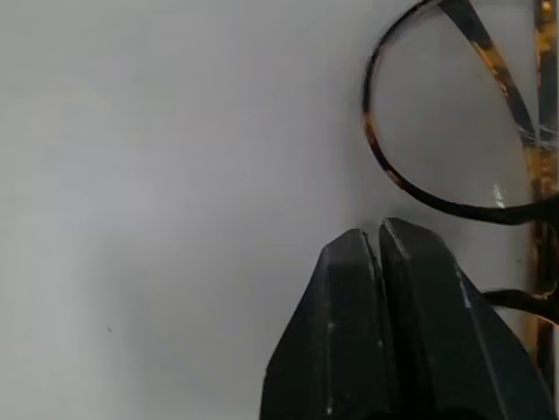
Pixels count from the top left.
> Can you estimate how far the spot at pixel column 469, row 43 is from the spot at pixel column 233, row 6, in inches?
1.8 inches
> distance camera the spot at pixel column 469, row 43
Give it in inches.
4.1 inches
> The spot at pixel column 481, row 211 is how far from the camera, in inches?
4.0 inches
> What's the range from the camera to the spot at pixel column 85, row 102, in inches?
4.2 inches
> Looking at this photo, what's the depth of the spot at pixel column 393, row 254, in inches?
3.2 inches
